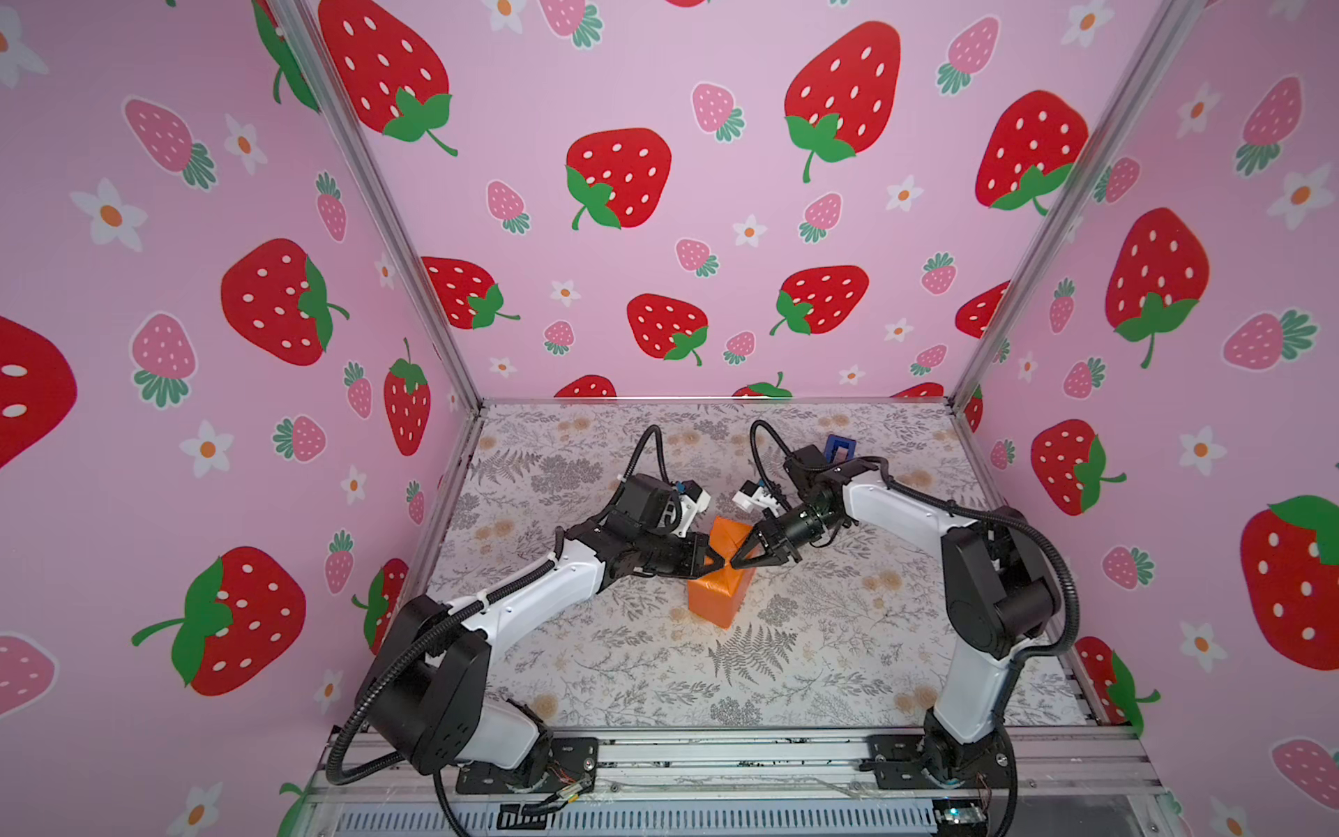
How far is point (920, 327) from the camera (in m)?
1.129
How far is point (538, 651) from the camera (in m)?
0.865
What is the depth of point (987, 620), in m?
0.498
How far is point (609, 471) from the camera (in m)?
1.108
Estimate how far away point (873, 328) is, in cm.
112.8
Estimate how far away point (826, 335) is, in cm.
113.8
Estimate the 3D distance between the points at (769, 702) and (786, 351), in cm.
73.3
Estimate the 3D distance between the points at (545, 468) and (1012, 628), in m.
0.894
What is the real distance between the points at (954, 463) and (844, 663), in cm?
53.8
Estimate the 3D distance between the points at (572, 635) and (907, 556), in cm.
64.2
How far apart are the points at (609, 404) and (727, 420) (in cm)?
29.5
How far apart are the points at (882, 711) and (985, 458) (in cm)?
67.2
